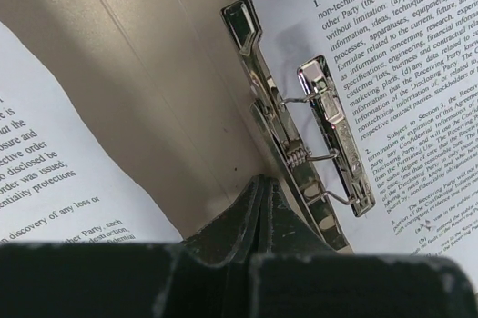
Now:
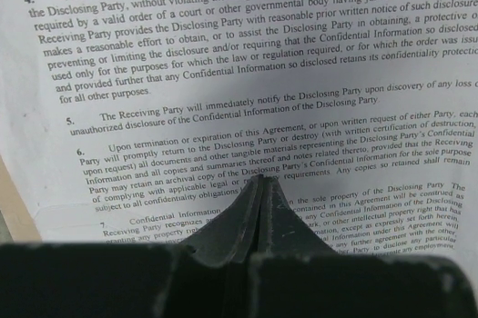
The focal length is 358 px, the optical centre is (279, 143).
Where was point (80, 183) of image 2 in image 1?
out of view
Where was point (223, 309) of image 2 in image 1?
on the gripper
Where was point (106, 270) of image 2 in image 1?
on the gripper
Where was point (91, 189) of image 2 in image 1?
out of view
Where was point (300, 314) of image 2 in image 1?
on the gripper
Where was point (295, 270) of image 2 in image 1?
on the gripper
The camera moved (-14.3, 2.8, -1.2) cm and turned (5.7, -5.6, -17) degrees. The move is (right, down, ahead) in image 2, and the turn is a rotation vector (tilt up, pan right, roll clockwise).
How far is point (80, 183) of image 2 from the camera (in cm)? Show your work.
Same point in image 1: out of view, so can't triangulate
Depth ≈ 14.3 cm
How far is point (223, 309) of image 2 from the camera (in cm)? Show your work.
Same point in image 1: it moves with the camera, so can't triangulate
Depth ≈ 5.4 cm
